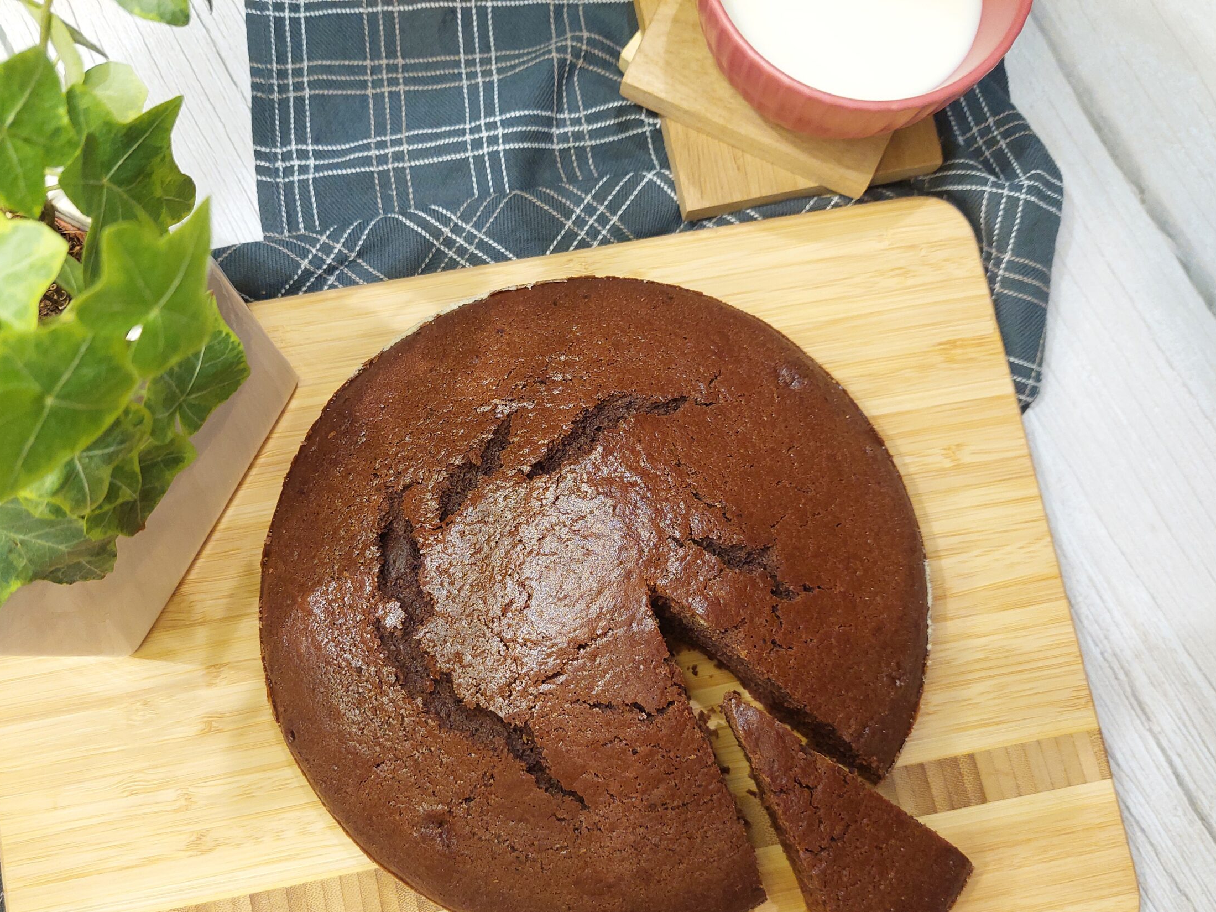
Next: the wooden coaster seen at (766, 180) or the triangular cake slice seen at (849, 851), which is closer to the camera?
triangular cake slice
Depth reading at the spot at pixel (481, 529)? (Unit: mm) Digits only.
408
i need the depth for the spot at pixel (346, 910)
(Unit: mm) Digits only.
451
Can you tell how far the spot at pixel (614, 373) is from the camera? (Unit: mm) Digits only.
423
